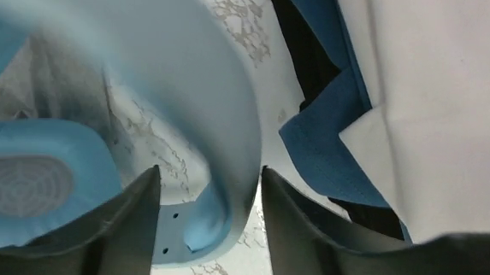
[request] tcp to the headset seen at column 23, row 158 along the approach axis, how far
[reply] 0.015 meters.
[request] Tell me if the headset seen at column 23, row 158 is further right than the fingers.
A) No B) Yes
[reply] A) No
